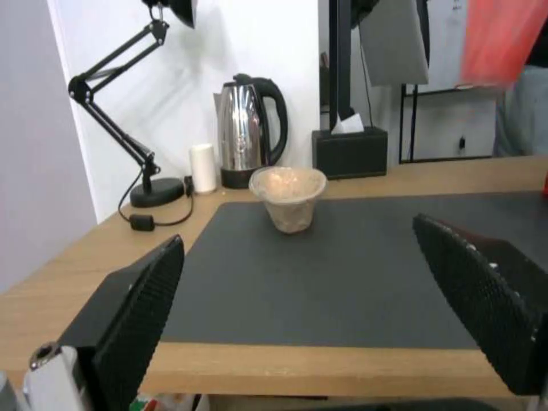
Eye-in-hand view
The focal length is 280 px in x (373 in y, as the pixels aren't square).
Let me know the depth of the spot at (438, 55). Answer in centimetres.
246.4 centimetres

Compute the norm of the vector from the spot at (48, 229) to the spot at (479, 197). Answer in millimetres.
1161 millimetres

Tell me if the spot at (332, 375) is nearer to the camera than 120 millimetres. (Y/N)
N

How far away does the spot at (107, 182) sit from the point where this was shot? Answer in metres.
0.976 metres

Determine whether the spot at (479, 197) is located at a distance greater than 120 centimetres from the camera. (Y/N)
N

